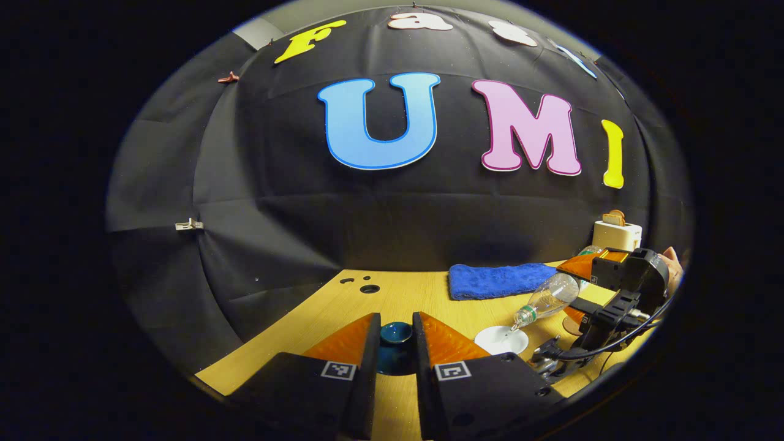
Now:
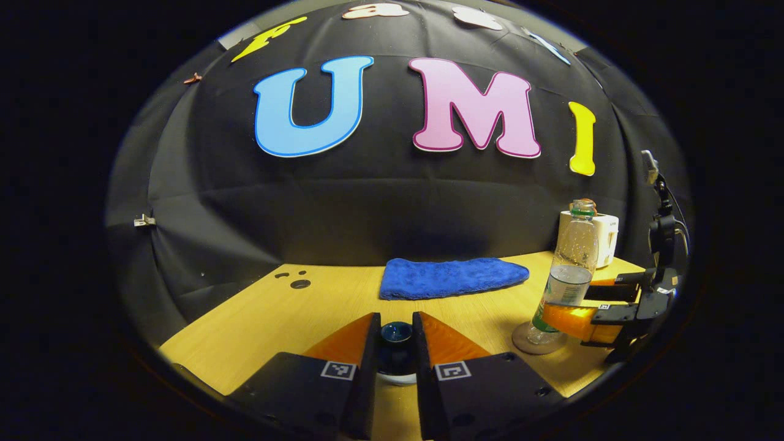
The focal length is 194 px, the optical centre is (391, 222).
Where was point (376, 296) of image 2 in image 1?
[447, 297]
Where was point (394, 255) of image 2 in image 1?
[454, 261]
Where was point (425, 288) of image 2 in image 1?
[489, 289]
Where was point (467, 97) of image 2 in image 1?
[523, 120]
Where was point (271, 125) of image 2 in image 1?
[346, 137]
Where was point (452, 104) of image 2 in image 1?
[512, 127]
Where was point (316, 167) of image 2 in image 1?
[394, 180]
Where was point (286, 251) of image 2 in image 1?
[347, 257]
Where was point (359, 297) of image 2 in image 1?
[432, 299]
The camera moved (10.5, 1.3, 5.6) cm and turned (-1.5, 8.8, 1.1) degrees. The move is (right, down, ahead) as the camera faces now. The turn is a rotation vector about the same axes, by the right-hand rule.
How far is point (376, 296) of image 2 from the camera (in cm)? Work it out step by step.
Match in image 1: (447, 297)
Lens distortion: too large to triangulate
Estimated depth ≈ 39.5 cm
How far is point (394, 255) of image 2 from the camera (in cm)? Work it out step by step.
Match in image 1: (454, 261)
Lens distortion: too large to triangulate
Estimated depth ≈ 51.1 cm
